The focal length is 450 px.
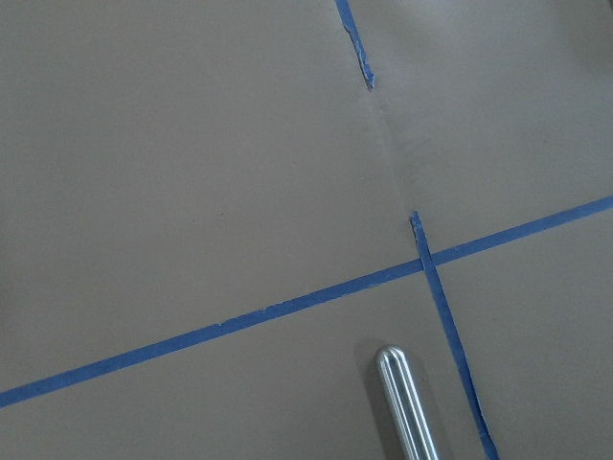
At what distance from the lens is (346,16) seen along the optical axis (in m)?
0.371

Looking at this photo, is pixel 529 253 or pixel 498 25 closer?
pixel 529 253

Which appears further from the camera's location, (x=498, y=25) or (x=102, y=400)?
(x=498, y=25)

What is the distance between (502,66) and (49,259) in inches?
15.45

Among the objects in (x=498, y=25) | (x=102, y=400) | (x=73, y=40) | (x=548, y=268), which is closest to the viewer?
(x=102, y=400)

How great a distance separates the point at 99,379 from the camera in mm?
311

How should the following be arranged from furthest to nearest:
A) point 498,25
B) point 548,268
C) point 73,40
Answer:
point 498,25 → point 548,268 → point 73,40

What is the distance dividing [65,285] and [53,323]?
0.028 m

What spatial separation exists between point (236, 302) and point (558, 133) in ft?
0.999

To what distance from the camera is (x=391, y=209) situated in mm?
353

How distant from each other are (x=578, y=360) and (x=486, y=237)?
12.3 centimetres

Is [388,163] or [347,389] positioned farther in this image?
[388,163]

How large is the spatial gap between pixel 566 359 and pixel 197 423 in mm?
289

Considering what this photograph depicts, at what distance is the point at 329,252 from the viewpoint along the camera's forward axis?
0.342 m

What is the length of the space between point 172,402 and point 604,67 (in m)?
0.456

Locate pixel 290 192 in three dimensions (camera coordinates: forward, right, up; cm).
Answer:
(34.5, -1.3, 3.1)

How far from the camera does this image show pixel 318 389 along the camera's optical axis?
1.076 feet

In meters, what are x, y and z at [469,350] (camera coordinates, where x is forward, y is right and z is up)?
(0.346, 0.126, -0.091)

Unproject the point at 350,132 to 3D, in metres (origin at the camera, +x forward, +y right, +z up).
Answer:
(0.358, 0.035, 0.080)

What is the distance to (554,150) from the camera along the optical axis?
1.239 ft

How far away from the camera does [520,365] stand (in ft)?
1.145

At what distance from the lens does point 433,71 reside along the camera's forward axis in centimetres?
37.4

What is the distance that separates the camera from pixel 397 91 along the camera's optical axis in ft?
1.205
